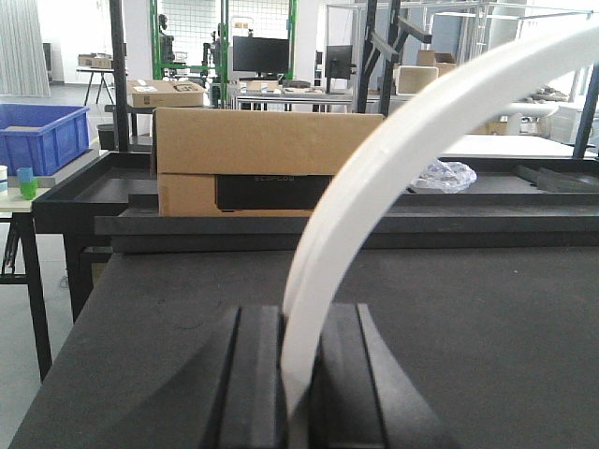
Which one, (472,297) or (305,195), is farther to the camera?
(305,195)

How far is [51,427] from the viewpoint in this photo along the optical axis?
52.1cm

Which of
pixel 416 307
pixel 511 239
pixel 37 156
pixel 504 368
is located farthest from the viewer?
pixel 37 156

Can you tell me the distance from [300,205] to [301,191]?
0.030m

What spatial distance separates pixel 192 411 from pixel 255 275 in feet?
2.654

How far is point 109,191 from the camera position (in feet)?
4.765

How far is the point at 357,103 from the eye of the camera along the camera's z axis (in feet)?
6.129

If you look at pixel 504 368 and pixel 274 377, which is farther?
pixel 504 368

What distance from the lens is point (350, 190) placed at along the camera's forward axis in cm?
8.3

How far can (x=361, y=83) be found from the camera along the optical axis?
5.990ft

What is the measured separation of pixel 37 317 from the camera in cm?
137.8

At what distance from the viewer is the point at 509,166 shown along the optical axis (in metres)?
1.978

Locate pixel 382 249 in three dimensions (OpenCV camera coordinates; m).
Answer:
(0.204, 0.098, 1.005)

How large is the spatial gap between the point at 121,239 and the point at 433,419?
0.910 metres

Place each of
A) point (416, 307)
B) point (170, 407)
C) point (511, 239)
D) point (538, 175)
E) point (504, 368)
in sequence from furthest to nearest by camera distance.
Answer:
point (538, 175) > point (511, 239) > point (416, 307) > point (504, 368) > point (170, 407)

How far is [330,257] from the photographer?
0.083 m

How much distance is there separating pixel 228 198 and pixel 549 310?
61.9cm

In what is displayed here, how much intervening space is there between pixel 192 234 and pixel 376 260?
378 mm

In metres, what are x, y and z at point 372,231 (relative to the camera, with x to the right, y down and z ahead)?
(0.178, 0.057, 0.973)

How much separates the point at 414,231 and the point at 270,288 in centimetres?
35.6

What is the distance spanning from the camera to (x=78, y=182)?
1.444 meters

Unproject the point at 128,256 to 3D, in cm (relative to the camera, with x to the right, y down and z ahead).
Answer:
(-31.8, 10.5, 92.6)

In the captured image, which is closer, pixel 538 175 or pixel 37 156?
pixel 37 156
